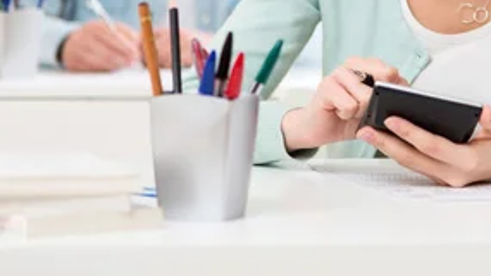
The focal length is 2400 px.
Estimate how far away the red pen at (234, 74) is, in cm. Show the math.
Opposite edges: (243, 53), (230, 100)
True size parallel to the image plane ≈ 4.0 cm
Apparent size = √((243 - 230)² + (100 - 53)²) = 49 px
Distance from the camera = focal length · true size / apparent size = 2400 · 4.0 / 49 = 195.9 cm
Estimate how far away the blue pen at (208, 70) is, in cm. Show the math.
Opposite edges: (210, 51), (206, 95)
True size parallel to the image plane ≈ 3.6 cm
Apparent size = √((210 - 206)² + (95 - 51)²) = 44 px
Distance from the camera = focal length · true size / apparent size = 2400 · 3.6 / 44 = 196.4 cm
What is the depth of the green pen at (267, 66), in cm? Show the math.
Opposite edges: (281, 39), (253, 94)
True size parallel to the image plane ≈ 5.2 cm
Apparent size = √((281 - 253)² + (94 - 39)²) = 62 px
Distance from the camera = focal length · true size / apparent size = 2400 · 5.2 / 62 = 201.3 cm
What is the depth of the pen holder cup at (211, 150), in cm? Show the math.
Opposite edges: (204, 95), (204, 221)
True size parallel to the image plane ≈ 10.1 cm
Apparent size = 221 - 95 = 126 px
Distance from the camera = focal length · true size / apparent size = 2400 · 10.1 / 126 = 192.4 cm
